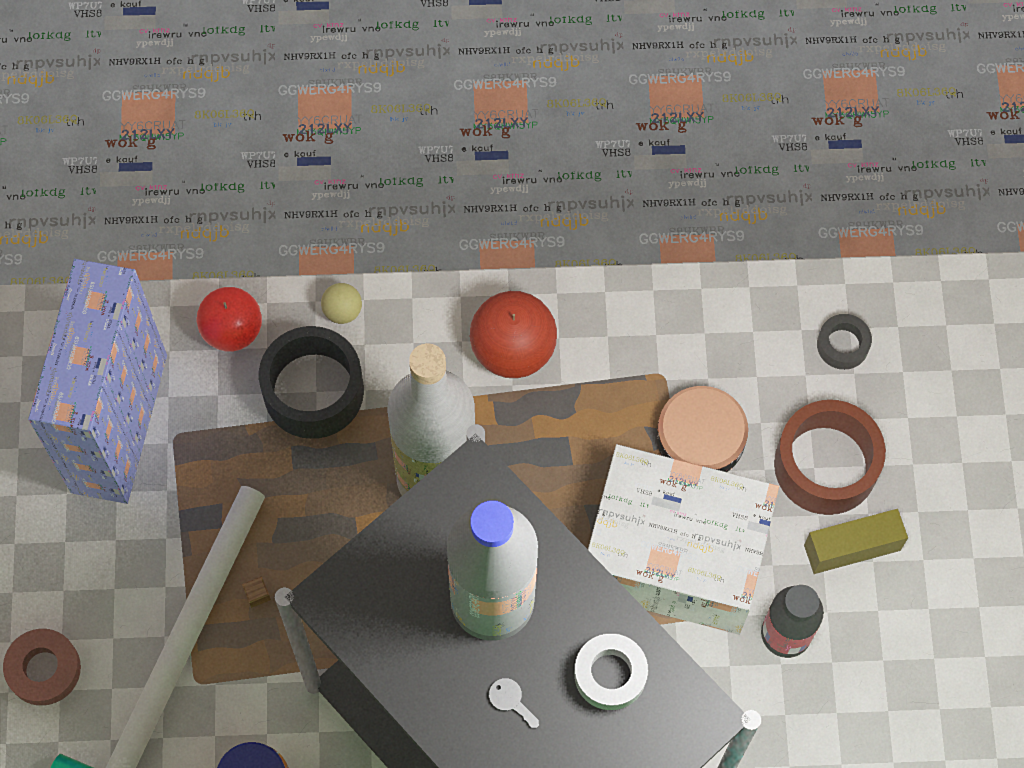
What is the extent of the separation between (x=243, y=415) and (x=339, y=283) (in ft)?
0.516

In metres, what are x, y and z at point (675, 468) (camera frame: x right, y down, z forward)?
(0.149, 0.077, 2.019)

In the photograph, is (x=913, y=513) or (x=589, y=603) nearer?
(x=589, y=603)

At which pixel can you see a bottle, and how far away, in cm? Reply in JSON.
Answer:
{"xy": [492, 571], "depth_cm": 158.6}

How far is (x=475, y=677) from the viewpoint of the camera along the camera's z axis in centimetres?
172.6

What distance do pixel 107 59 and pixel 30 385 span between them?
116.0 cm

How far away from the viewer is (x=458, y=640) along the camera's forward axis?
173.6 cm

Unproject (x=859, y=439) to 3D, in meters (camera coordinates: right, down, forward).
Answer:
(0.330, 0.053, 2.110)

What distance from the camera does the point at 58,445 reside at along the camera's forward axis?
1.961 metres

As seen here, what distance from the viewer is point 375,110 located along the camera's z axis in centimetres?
316.6

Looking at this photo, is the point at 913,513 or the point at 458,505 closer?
the point at 458,505

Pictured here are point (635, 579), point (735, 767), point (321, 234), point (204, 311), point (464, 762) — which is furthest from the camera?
point (321, 234)

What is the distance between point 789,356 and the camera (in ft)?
7.069

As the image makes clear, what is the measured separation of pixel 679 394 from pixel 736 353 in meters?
0.088

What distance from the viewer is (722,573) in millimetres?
1985

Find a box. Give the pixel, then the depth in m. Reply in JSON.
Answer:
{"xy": [99, 381], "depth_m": 1.918}

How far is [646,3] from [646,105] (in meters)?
0.167

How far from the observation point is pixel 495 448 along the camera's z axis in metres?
2.118

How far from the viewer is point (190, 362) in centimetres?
214.8
